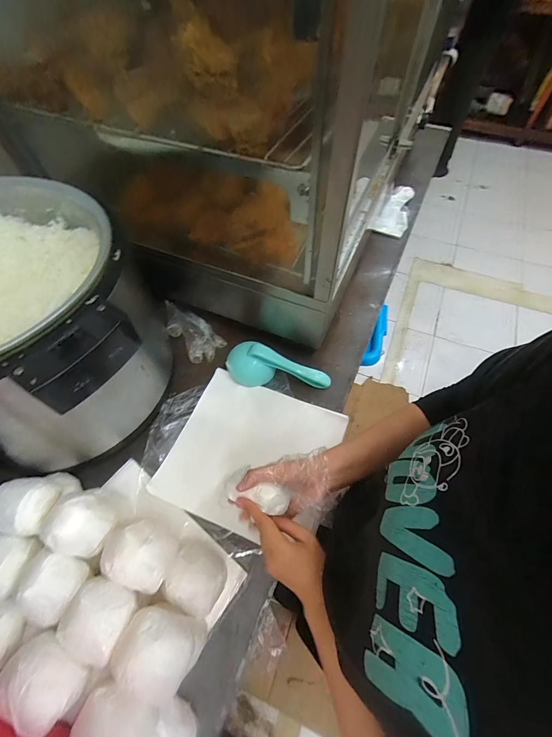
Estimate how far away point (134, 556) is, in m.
0.37
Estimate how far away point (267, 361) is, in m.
0.57
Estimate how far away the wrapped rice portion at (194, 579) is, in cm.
43.0
